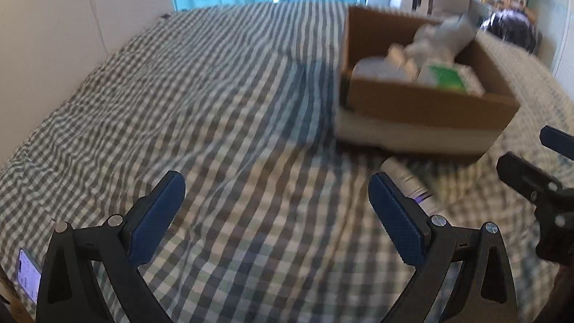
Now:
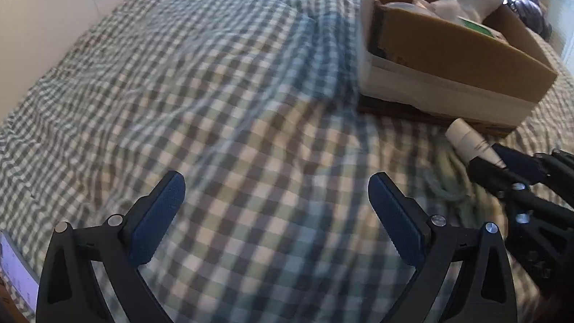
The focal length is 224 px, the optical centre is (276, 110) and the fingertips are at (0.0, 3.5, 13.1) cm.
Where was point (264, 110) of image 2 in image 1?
[259, 156]
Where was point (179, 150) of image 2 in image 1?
[194, 185]
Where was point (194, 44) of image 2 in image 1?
[199, 94]
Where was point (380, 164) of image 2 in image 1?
[351, 194]
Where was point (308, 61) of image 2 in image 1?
[295, 111]
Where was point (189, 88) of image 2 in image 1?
[199, 135]
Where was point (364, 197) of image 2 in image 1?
[336, 219]
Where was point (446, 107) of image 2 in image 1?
[413, 144]
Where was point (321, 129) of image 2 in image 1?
[304, 168]
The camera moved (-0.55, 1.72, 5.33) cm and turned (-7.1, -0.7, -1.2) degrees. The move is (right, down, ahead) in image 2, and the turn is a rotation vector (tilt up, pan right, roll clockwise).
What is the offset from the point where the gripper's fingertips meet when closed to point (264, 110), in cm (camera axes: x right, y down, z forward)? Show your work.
Same point in image 1: (259, 156)
Lens distortion: too large to triangulate
Depth ≈ 16.6 cm
Right of the camera = (x - centre x) × depth / focal length = (264 - 276) × 16.6 / 224 = -0.9 cm
Down from the camera = (y - centre y) × depth / focal length = (110 - 110) × 16.6 / 224 = 0.0 cm
Offset = (right, down, depth) - fingertips = (-0.9, 0.0, 16.6) - (0.0, 3.5, 13.1) = (-0.9, -3.5, 3.5) cm
Between the fingers? no
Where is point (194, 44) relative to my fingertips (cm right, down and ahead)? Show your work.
Same point in image 1: (199, 94)
Lens distortion: too large to triangulate
Depth ≈ 26.6 cm
Right of the camera ≈ -10.6 cm
Down from the camera ≈ -8.5 cm
Offset = (right, down, depth) - fingertips = (-10.6, -8.5, 26.6) - (0.0, 3.5, 13.1) = (-10.6, -12.0, 13.5) cm
Between the fingers? no
